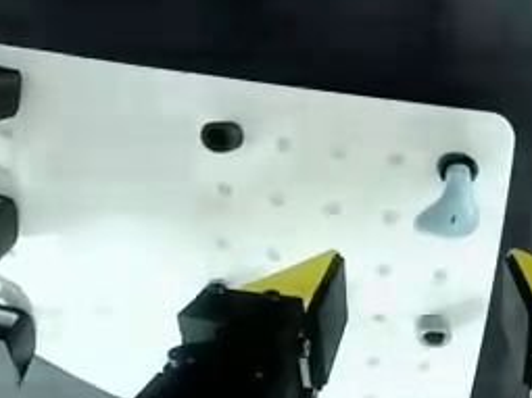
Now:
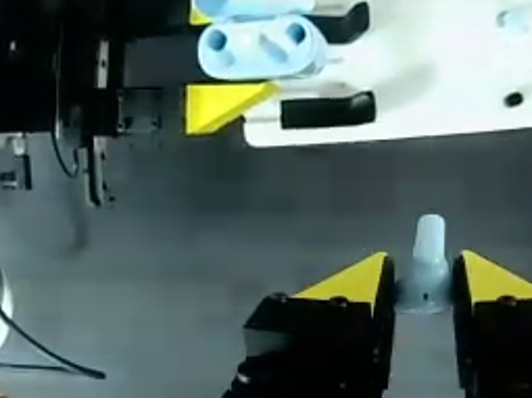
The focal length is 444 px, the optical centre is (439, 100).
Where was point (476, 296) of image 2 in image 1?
on the gripper
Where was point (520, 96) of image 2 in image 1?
out of view
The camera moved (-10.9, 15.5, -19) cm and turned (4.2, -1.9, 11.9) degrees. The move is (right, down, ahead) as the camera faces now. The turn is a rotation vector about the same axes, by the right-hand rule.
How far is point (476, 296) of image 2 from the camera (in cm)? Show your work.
In image 1: it moves with the camera, so can't triangulate
Estimated depth ≈ 9.1 cm
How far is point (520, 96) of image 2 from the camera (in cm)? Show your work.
In image 1: out of view, so can't triangulate
Estimated depth ≈ 31.1 cm
